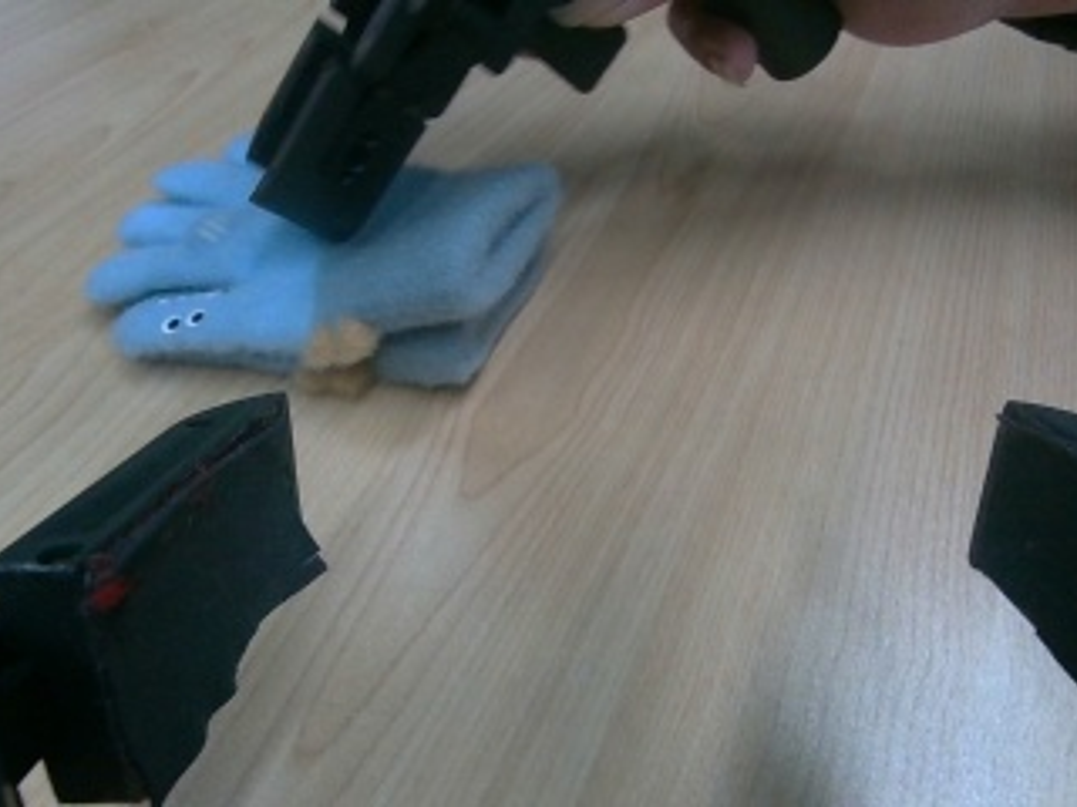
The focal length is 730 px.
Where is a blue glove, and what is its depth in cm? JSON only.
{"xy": [392, 304], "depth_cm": 17.0}
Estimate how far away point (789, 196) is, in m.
0.235
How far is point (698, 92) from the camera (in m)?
0.284
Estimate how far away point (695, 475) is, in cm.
16.5
